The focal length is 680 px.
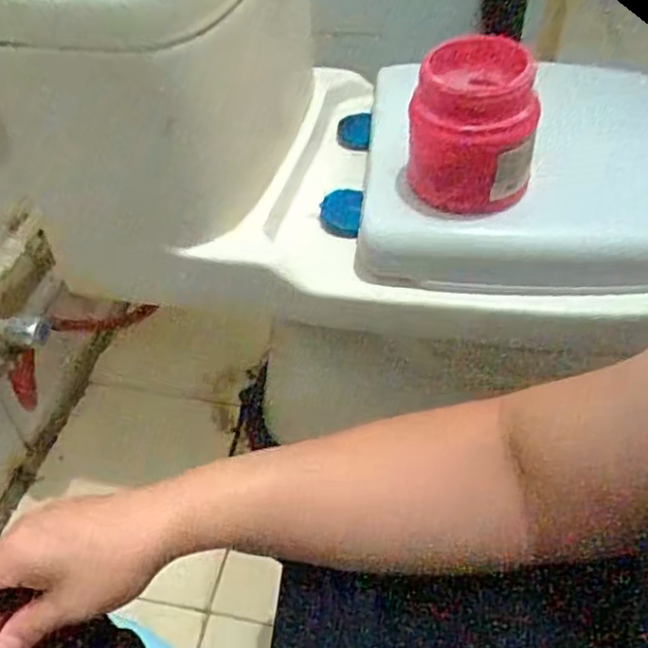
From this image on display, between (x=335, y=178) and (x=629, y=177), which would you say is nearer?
(x=629, y=177)

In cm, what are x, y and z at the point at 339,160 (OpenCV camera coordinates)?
(1.7, -17.7, 74.1)

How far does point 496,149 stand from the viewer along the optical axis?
52.0 cm

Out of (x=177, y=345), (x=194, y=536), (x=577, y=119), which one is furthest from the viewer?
(x=177, y=345)

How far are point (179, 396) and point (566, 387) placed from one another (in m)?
0.755

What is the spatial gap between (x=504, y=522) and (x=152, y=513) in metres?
0.196

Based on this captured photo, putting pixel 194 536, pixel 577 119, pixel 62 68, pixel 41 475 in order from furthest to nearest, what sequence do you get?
pixel 41 475 > pixel 62 68 > pixel 577 119 > pixel 194 536

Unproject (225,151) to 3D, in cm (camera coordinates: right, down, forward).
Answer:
(-12.9, -22.7, 89.7)

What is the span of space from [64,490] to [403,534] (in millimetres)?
707

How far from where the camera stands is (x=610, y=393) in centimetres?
37.3

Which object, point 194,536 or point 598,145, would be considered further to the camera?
point 598,145

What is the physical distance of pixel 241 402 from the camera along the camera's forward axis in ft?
3.419

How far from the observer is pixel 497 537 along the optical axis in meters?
0.386

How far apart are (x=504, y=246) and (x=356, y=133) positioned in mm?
267

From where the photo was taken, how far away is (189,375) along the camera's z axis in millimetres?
1031

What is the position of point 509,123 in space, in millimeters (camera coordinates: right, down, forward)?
(138, -149, 507)

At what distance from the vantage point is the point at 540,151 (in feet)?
1.721

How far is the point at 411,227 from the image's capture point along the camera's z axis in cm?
57.4

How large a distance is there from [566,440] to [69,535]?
0.889 ft

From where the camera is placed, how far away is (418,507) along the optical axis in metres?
0.386

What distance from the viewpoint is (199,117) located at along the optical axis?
0.813 meters

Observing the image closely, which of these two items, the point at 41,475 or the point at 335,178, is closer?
the point at 335,178

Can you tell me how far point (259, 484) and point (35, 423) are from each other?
2.311 feet
